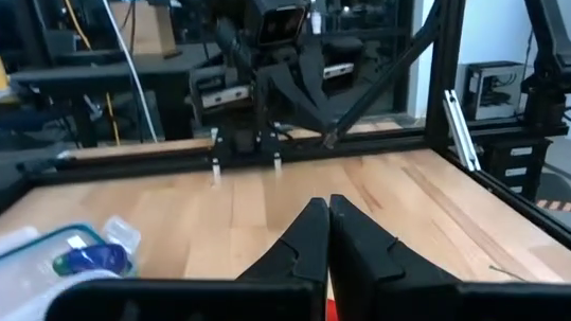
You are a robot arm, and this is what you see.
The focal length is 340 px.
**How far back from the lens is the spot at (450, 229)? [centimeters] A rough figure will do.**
41 cm.

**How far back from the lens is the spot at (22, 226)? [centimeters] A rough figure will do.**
48 cm.

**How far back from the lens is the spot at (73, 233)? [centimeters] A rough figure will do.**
44 cm.

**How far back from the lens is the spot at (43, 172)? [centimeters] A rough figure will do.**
60 cm.

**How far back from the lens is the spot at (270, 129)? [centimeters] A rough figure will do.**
67 cm.

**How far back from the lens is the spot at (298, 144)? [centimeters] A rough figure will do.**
64 cm.

